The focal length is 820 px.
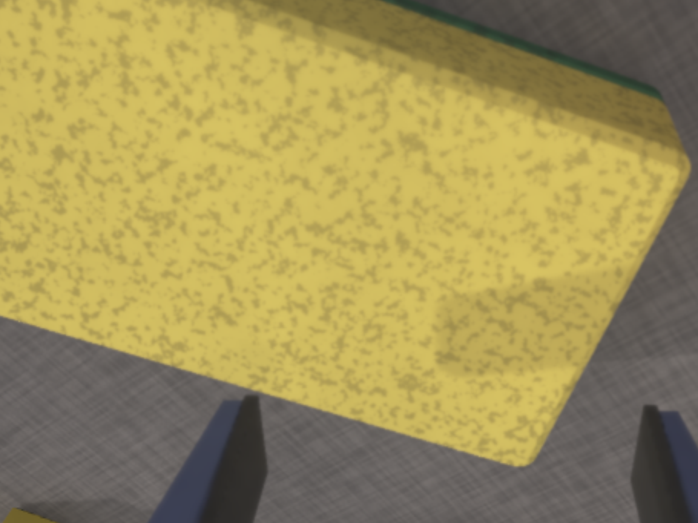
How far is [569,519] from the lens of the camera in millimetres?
210

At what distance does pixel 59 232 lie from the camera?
0.15 meters

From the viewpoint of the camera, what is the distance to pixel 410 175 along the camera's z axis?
0.428ft

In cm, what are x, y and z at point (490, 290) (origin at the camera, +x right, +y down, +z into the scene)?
(2.4, 0.5, 13.9)

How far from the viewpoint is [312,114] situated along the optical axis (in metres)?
0.13

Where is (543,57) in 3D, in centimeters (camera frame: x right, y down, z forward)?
(3.5, -3.6, 14.3)

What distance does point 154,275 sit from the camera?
0.15m

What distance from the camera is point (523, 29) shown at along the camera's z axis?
14.7 centimetres

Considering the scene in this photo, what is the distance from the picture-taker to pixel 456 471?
0.681 feet

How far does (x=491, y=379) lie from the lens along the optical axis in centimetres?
14.9

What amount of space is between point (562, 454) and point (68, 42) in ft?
0.47

